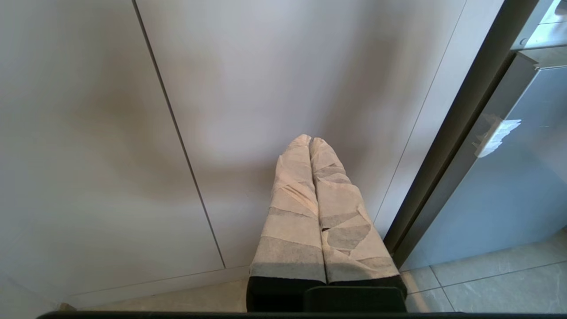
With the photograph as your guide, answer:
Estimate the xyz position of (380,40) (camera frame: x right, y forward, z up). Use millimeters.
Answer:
(151, 441, 186)

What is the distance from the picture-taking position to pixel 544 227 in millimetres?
995

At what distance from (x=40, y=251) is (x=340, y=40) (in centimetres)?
76.3

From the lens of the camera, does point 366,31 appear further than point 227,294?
No

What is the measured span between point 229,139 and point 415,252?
737 mm

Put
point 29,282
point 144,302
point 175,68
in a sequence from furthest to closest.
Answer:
1. point 144,302
2. point 29,282
3. point 175,68

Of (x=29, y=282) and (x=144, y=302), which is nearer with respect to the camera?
(x=29, y=282)

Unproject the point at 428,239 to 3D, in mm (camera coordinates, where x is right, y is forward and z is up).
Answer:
(437, 860, -231)

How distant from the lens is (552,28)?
0.47 m

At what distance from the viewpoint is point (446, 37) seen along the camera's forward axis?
46.4 centimetres

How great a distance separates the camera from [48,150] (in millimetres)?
454

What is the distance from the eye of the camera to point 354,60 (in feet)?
1.50

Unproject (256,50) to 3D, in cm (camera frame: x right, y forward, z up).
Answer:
(-3.6, 41.0, 15.8)

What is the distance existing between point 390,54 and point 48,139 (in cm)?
54.7

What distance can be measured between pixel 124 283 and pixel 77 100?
2.197ft

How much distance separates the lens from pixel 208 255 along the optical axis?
0.84 meters

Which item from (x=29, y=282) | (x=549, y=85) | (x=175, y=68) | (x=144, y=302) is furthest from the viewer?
(x=144, y=302)

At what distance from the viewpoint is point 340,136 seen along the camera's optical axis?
57.9 centimetres

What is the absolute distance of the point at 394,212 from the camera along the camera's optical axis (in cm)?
88.2

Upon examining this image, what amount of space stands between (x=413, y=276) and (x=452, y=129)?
64.5cm

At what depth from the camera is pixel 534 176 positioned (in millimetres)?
698

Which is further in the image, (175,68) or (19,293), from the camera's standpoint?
(19,293)

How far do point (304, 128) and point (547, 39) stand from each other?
0.44m
